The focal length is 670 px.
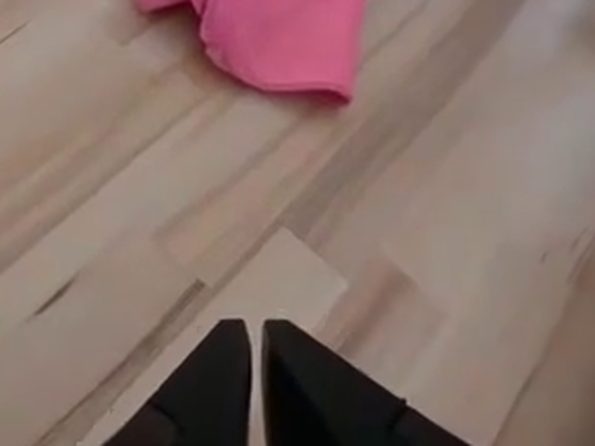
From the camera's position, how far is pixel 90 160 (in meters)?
0.30

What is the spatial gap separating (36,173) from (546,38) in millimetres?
349

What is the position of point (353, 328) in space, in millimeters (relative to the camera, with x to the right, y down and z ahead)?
(24, 49, 314)

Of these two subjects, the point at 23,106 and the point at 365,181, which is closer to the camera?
the point at 23,106

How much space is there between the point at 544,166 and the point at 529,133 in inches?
0.90

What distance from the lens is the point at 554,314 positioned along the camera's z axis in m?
0.37

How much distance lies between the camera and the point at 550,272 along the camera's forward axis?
0.38 meters

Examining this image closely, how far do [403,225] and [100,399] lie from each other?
177 mm

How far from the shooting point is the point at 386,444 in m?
0.07

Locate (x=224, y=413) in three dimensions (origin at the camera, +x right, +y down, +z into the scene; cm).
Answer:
(-0.8, 2.0, 7.1)

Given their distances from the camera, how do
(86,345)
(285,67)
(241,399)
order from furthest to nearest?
(285,67) > (86,345) > (241,399)

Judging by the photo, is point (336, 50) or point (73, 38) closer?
point (73, 38)

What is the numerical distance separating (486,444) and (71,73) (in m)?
0.26

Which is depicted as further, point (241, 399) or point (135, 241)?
point (135, 241)

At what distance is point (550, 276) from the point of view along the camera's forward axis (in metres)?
0.38

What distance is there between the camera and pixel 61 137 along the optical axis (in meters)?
0.30

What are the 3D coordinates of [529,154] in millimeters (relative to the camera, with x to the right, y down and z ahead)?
(133, -40, 415)

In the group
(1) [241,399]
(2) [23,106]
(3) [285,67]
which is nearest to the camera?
(1) [241,399]

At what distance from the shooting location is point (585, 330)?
0.37 metres

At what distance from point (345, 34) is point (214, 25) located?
0.258 feet

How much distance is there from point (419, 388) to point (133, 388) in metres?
0.13

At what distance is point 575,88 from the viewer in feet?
1.51

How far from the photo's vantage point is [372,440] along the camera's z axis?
67 mm
